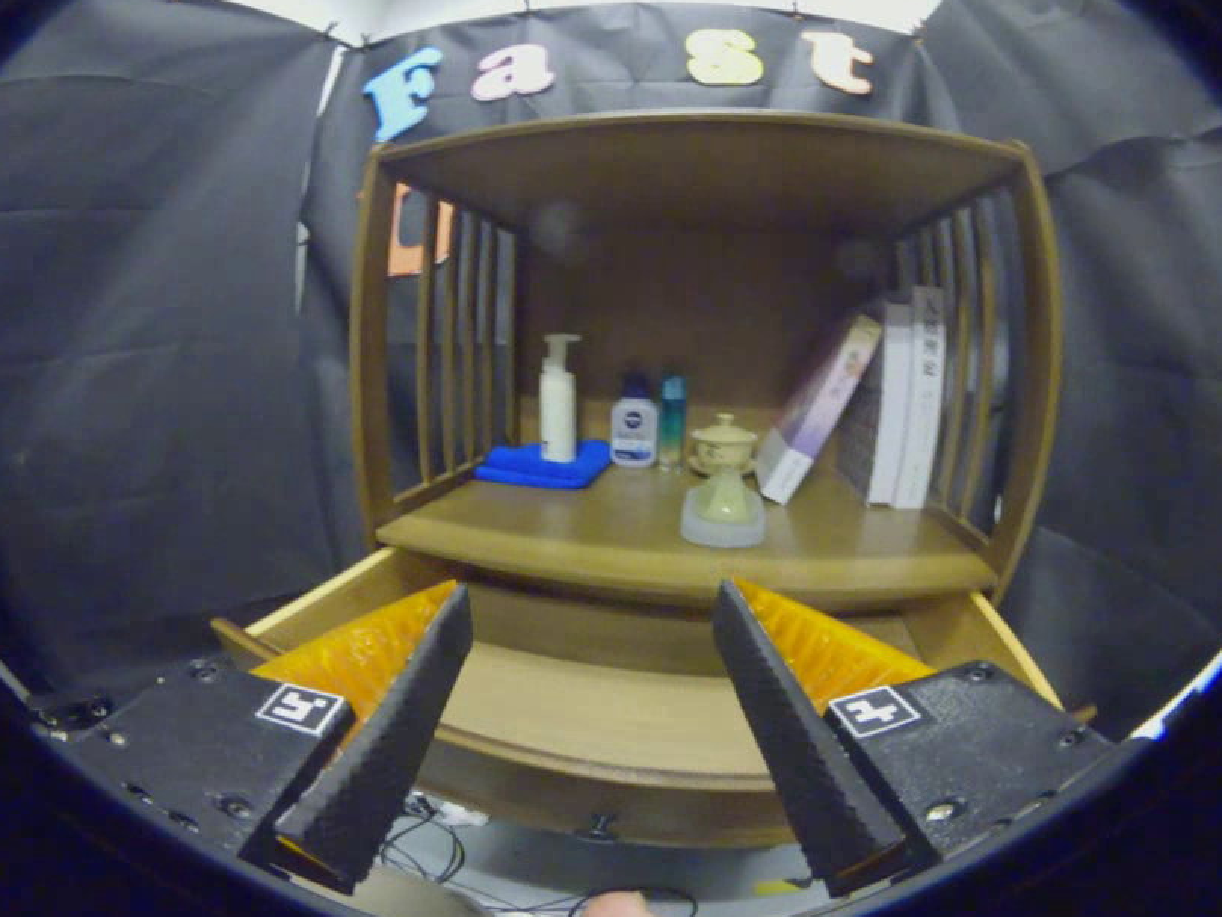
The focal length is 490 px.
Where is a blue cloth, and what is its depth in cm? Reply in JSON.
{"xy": [518, 469], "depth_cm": 57.2}
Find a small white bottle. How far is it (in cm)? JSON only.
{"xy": [559, 381], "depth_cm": 62.3}
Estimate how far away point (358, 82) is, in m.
1.024
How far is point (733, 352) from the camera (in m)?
0.636
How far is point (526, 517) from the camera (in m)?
0.460
